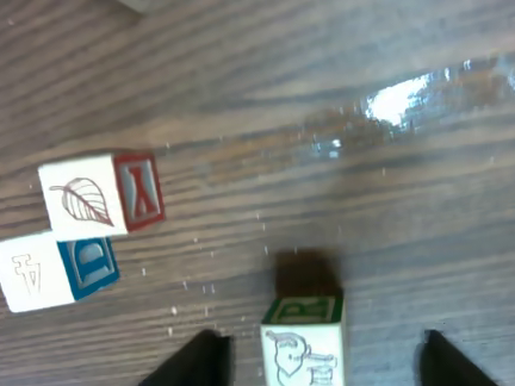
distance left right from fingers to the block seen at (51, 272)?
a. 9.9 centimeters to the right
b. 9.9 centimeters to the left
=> b
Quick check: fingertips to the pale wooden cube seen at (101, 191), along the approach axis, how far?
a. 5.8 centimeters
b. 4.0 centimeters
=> a
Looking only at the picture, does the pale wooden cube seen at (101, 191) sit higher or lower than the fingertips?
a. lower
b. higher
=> b
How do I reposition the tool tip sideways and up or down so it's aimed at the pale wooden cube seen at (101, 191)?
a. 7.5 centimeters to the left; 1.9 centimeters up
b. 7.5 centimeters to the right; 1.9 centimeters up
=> a
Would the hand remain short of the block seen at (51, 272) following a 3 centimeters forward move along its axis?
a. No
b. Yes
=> b
